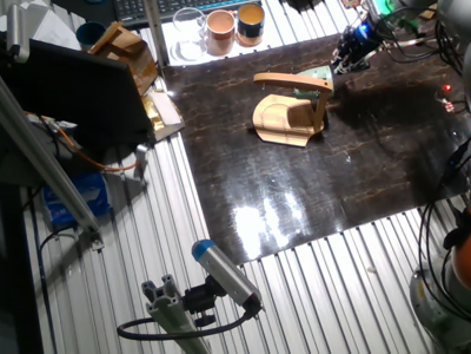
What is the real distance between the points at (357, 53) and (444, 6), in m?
0.352
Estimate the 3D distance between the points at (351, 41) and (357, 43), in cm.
1.6
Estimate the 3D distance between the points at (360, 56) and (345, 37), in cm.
8.5
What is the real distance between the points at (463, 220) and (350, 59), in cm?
54.6
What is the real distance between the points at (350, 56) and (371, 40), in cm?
7.9
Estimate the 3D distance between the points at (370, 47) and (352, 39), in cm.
6.1
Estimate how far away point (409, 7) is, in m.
1.214
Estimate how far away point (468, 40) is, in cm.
101.0
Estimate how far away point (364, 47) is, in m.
1.333
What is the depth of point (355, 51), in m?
1.346
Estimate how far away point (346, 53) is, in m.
1.410
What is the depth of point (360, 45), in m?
1.345
